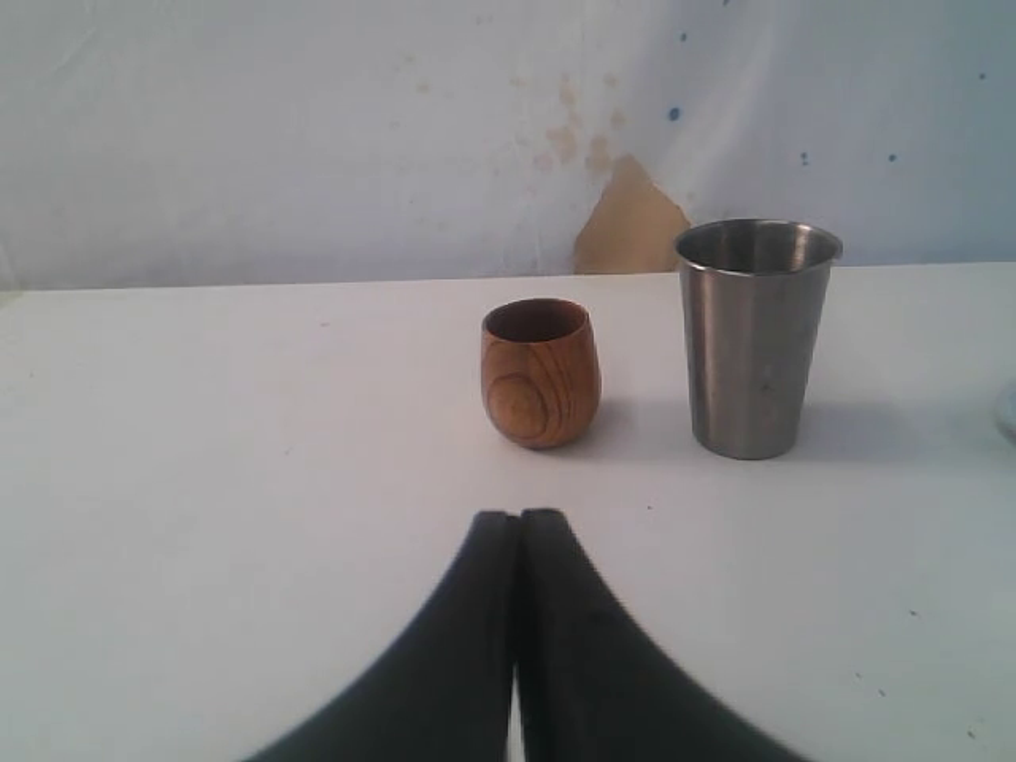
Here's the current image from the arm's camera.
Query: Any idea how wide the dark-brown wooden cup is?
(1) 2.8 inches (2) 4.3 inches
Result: 1
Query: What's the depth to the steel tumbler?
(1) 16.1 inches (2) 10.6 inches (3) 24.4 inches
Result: 1
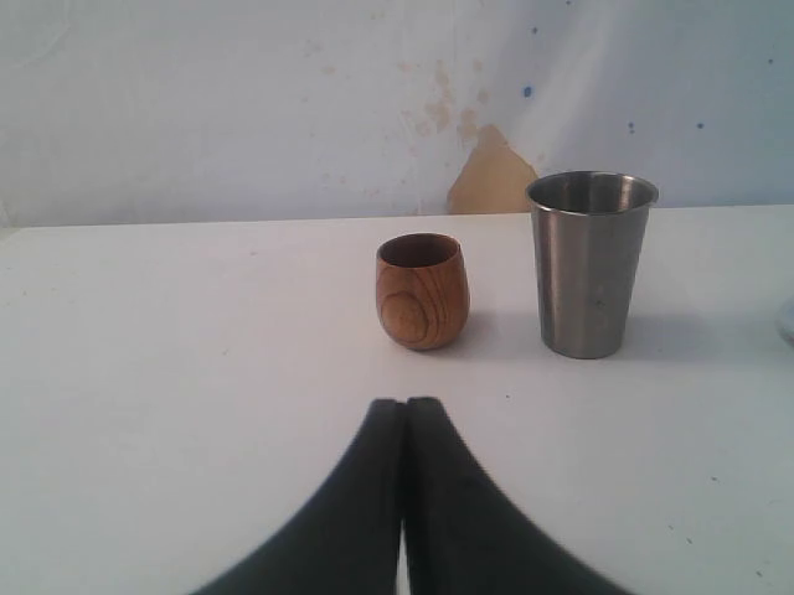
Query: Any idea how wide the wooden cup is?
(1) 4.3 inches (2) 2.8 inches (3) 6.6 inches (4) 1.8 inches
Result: 2
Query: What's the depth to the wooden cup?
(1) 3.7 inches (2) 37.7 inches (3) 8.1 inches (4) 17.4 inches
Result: 4
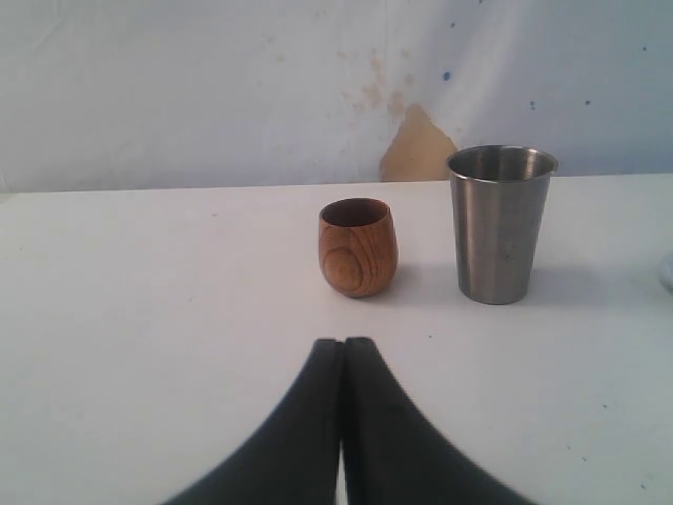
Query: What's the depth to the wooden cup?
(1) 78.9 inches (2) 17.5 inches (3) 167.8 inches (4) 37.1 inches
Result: 2
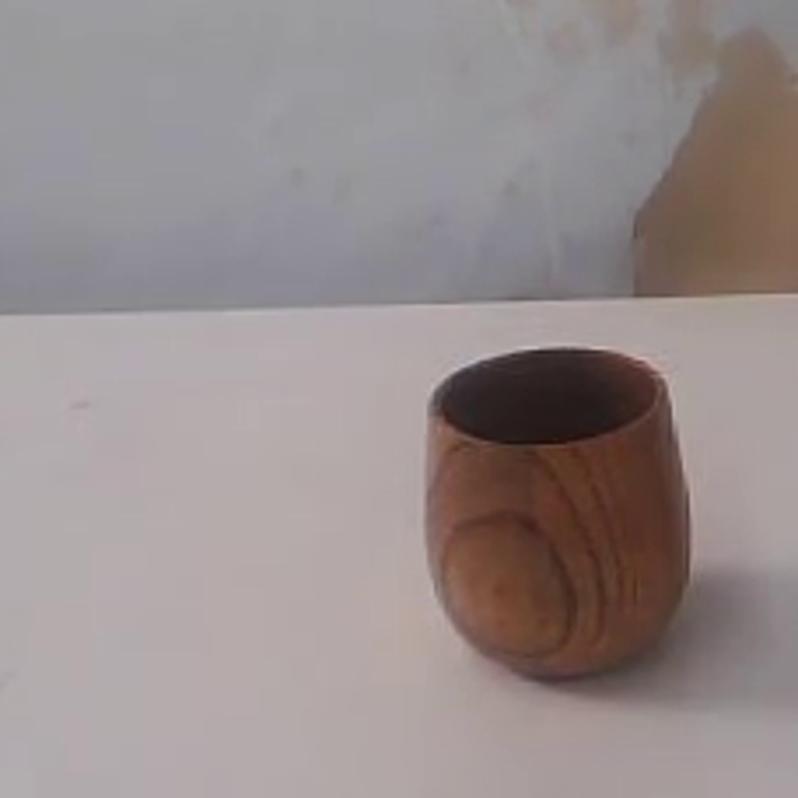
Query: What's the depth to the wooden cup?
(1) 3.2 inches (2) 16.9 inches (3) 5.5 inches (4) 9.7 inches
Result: 2
